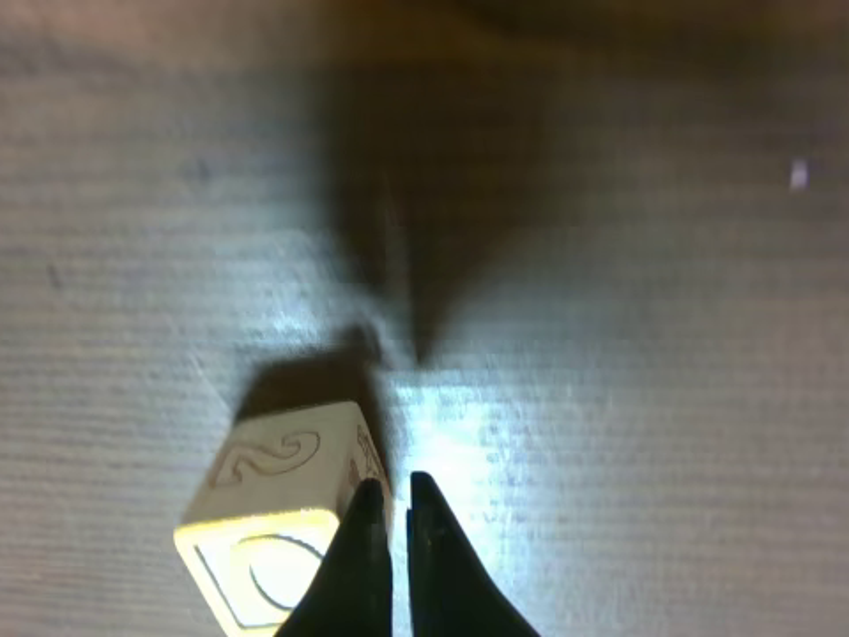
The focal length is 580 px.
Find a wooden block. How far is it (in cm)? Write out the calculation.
Position in the image: (298, 457)
Endpoints: (201, 590), (360, 410)
Span in pixels = √((360 − 201)² + (590 − 410)²) = 240 px
Real span ≈ 4.2 cm
Depth = focal length × real span ÷ span in pixels = 580 × 4.2 ÷ 240 = 10.2 cm
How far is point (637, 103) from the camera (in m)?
0.09
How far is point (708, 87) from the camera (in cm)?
8.7
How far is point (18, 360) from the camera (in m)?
0.12
